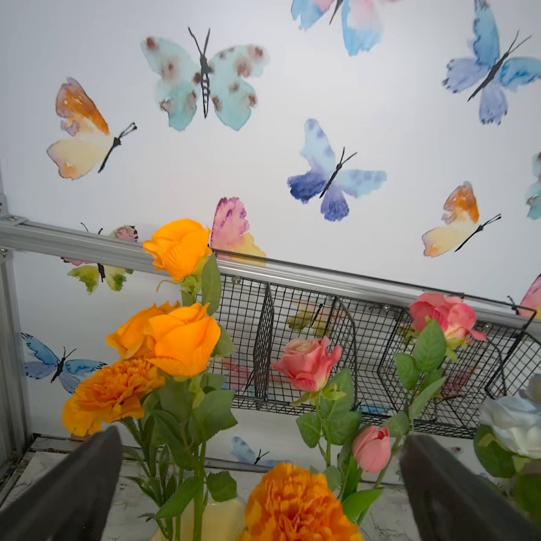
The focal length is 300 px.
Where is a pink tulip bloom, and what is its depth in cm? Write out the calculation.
Location: (437, 307)
Endpoints: (443, 333), (458, 297)
Span in pixels = sqrt((458 - 443)**2 + (333 - 297)**2) = 39 px
Physical span ~ 4.6 cm
Depth = focal length * physical span / span in pixels = 300 * 4.6 / 39 = 35.4 cm
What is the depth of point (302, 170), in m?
0.427
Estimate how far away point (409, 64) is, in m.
0.381
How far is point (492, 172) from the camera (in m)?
0.441
